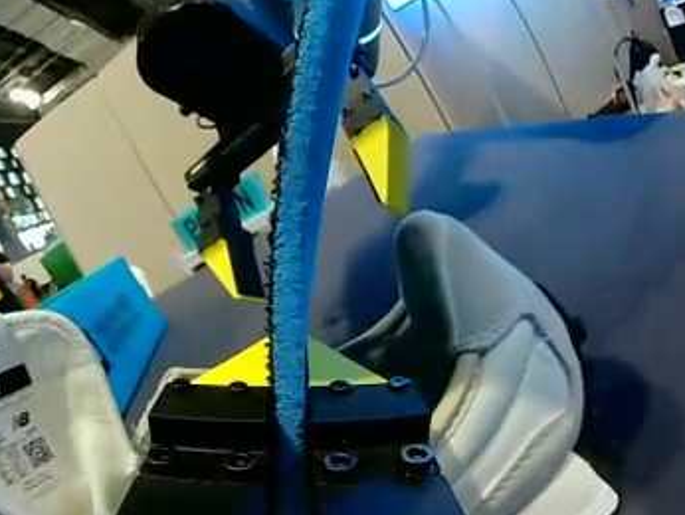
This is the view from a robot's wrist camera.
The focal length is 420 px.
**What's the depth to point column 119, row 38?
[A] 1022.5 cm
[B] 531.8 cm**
B

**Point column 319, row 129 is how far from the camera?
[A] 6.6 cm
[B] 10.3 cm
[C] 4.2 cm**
A

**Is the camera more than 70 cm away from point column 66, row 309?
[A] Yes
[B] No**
B

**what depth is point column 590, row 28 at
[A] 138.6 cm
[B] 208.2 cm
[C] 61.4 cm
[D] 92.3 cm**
B

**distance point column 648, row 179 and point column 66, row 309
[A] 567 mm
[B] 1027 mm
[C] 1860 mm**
A

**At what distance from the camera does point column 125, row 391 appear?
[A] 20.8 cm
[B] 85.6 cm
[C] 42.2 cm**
C

